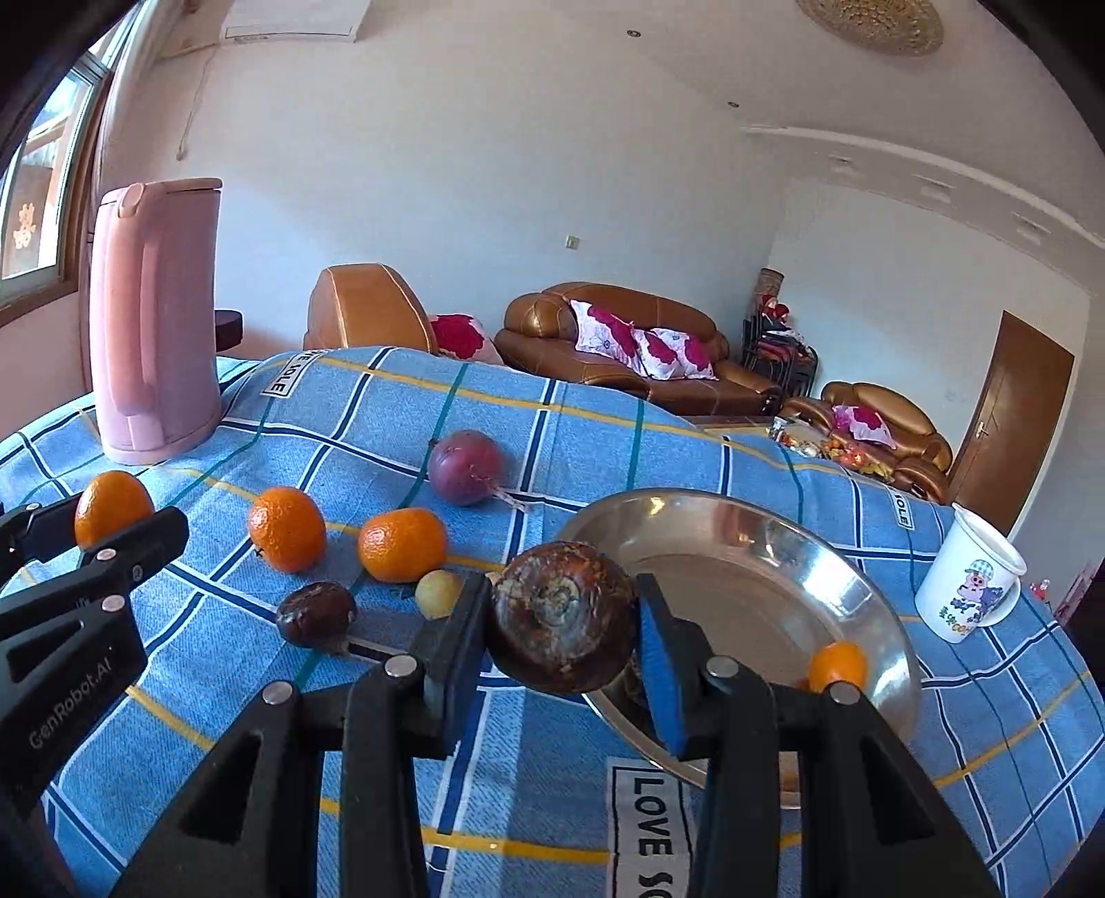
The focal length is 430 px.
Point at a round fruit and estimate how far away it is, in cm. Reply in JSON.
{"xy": [465, 468], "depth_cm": 26.9}
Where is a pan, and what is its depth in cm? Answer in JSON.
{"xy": [878, 608], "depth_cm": 21.5}
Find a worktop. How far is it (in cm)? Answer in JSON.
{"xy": [553, 429], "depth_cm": 33.6}
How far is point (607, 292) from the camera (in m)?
2.676
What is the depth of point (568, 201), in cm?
238.5
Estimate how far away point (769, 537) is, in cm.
29.0
